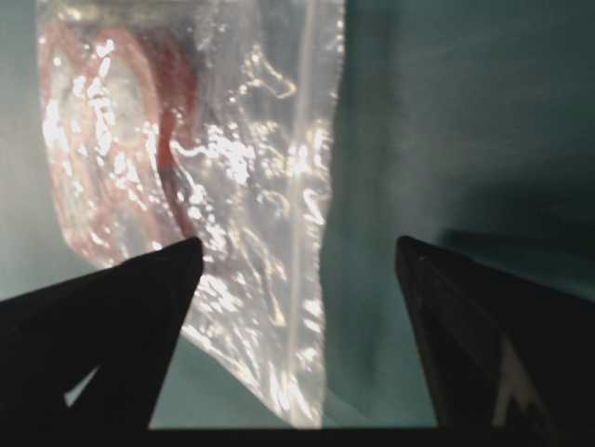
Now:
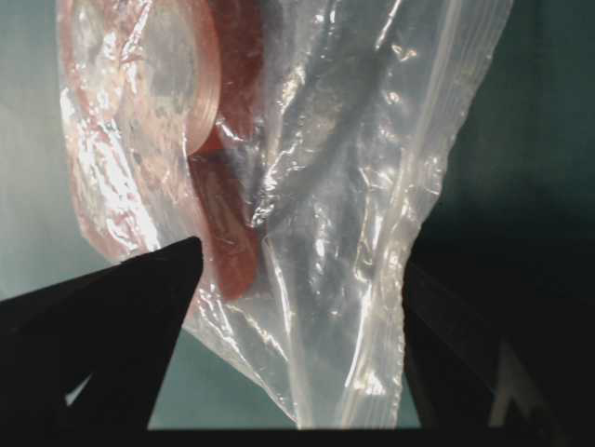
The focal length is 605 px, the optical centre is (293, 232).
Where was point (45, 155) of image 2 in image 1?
[34, 175]
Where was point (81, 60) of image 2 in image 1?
[57, 98]
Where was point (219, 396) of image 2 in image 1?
[176, 366]
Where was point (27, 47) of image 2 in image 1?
[16, 85]
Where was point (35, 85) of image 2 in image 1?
[24, 116]
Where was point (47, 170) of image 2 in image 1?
[37, 188]
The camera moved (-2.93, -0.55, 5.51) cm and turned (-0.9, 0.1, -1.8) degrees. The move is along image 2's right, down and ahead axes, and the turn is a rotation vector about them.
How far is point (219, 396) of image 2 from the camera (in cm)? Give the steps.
In image 1: (176, 366)
Lens distortion: small
With the camera's turn undone = (176, 366) rotated by (0.9, -0.1, 1.8) degrees = (171, 352)
Shift in x = 171 − 219 = -48 px
Pixels from centre = 171 − 293 = -122 px
Depth = (focal length × move right − pixels from centre × move ahead) ÷ shift = (605 × (-2.93) − (-122) × 5.51) ÷ (-48) = (-1772.65 − (-672.22)) ÷ (-48) = -1100.43 ÷ (-48) = 22.9 cm
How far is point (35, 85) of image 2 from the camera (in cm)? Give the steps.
In image 1: (24, 116)
Lens distortion: small
With the camera's turn undone = (24, 116) rotated by (0.9, -0.1, 1.8) degrees = (26, 98)
Shift in y = 98 − 85 = 13 px
Pixels from centre = 98 − 232 = -134 px
Depth = (focal length × move down − pixels from centre × move ahead) ÷ shift = (605 × (-0.55) − (-134) × 5.51) ÷ 13 = (-332.75 − (-738.34)) ÷ 13 = 405.59 ÷ 13 = 31.2 cm
